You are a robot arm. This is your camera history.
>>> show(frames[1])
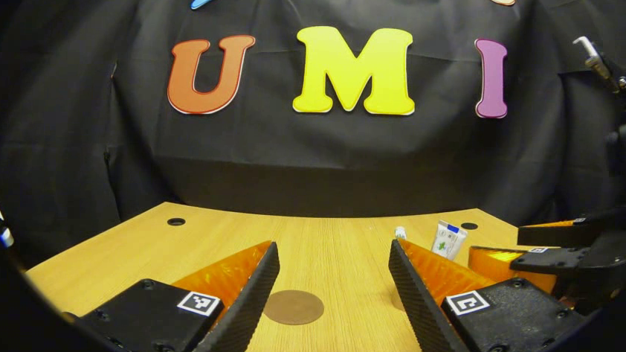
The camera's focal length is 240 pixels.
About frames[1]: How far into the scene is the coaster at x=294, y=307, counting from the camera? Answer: 0.315 m.
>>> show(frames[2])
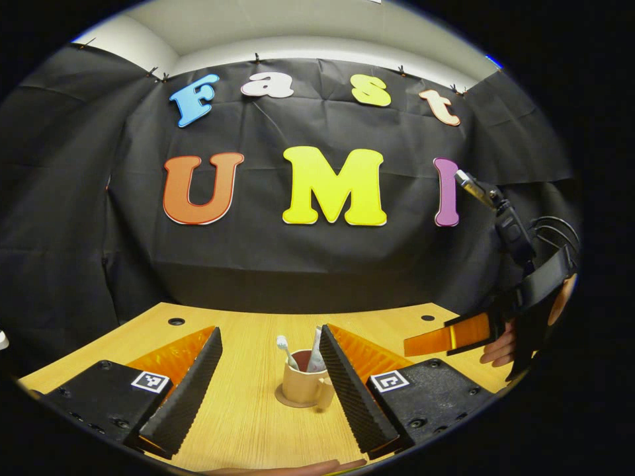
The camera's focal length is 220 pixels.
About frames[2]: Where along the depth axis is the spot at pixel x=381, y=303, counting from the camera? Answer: Around 0.707 m.
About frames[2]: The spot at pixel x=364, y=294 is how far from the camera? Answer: The camera is 0.693 m from the spot at pixel x=364, y=294.
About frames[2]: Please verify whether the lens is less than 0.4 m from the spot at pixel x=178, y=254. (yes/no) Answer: No
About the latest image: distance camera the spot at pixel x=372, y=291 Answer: About 0.698 m.
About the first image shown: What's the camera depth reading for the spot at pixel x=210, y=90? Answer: Somewhere near 0.607 m.
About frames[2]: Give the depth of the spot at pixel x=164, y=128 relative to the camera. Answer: Maybe 0.537 m.
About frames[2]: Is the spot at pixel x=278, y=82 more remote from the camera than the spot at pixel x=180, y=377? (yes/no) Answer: Yes
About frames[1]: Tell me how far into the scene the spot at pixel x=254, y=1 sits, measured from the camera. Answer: Its depth is about 0.564 m.
